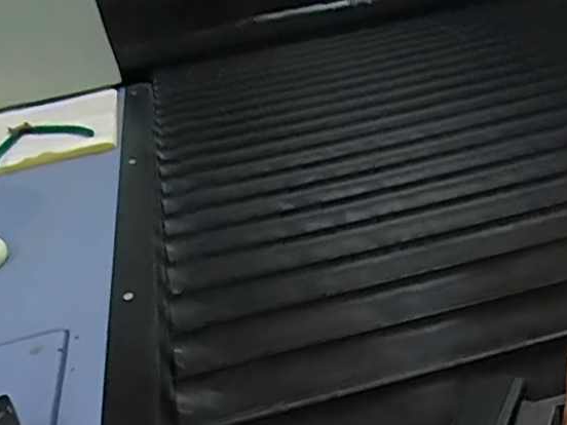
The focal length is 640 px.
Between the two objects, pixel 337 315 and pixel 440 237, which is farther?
pixel 440 237

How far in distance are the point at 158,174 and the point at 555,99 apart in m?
0.452

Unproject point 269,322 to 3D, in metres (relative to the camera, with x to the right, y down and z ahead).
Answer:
(-0.010, 0.079, 0.458)

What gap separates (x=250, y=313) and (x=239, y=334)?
20mm

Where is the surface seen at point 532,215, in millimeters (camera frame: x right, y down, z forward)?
(199, 2, 510)

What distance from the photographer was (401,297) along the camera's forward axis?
1.473 feet

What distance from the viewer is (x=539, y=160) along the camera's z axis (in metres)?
0.588

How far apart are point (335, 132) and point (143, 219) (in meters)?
0.235

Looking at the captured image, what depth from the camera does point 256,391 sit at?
404 mm

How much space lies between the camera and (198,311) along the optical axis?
48.1cm

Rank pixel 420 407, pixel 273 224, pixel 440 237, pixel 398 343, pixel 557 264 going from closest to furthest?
pixel 420 407, pixel 398 343, pixel 557 264, pixel 440 237, pixel 273 224

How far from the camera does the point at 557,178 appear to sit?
1.827 feet

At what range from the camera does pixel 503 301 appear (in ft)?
1.404

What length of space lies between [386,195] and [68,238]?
12.02 inches

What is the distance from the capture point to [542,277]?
0.453 meters

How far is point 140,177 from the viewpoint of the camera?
684mm

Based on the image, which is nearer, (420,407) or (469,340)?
(420,407)

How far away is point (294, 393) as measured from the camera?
0.405 m

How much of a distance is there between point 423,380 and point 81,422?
8.18 inches

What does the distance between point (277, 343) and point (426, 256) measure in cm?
14.2

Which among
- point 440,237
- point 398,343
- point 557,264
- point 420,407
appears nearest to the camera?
point 420,407

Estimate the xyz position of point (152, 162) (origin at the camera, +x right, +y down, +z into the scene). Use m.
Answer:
(-0.144, -0.055, 0.708)

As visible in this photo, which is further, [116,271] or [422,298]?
[116,271]
